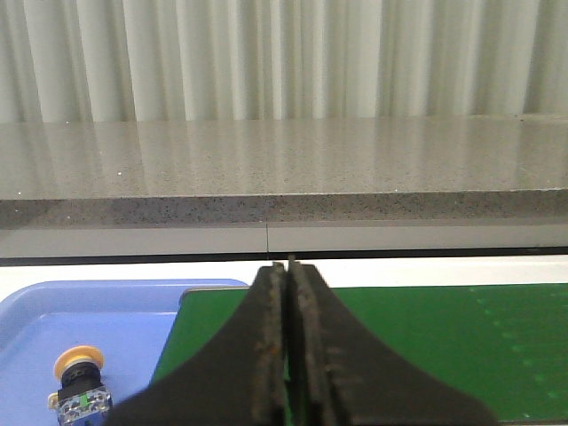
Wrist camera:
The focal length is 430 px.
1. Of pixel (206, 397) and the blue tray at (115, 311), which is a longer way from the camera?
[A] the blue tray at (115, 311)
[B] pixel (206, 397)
[A] the blue tray at (115, 311)
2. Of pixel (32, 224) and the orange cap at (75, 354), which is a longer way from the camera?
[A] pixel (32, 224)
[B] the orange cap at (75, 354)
[A] pixel (32, 224)
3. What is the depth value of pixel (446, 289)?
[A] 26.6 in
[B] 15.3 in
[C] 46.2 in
[B] 15.3 in
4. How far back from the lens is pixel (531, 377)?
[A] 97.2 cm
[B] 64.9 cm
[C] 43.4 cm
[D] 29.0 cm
[D] 29.0 cm
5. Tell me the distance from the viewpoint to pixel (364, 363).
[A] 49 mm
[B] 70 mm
[B] 70 mm
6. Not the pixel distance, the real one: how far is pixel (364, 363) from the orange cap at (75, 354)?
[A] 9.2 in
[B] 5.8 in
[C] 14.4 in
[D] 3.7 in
[C] 14.4 in
